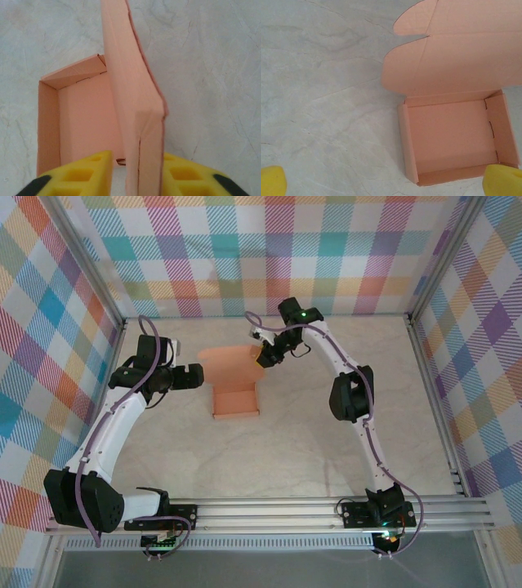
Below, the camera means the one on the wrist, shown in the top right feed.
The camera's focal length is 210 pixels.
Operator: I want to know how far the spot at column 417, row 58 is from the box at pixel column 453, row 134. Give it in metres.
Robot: 0.159 m
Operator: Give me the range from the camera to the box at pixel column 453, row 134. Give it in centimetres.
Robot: 31.5 cm
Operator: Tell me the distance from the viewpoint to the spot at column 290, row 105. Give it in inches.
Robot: 11.0 in
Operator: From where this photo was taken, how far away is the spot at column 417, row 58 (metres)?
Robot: 0.208 m
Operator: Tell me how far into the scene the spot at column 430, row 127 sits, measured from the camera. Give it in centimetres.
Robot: 31.0 cm
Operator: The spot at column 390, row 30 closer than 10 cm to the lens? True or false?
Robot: false
